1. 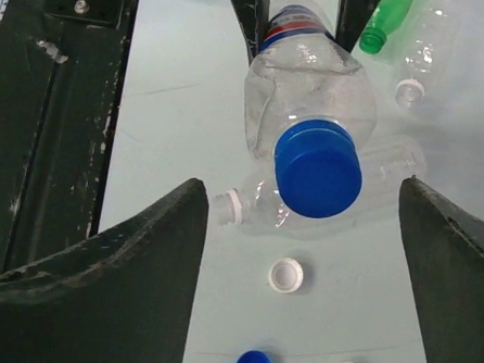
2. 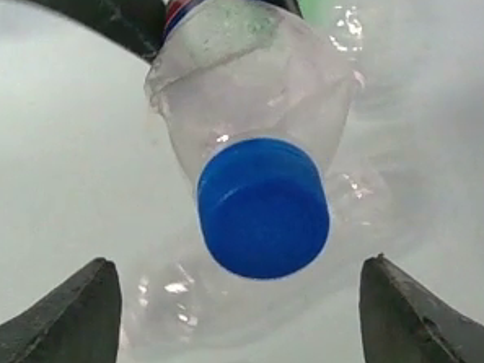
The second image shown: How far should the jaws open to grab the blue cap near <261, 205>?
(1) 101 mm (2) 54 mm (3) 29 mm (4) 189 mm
(3)
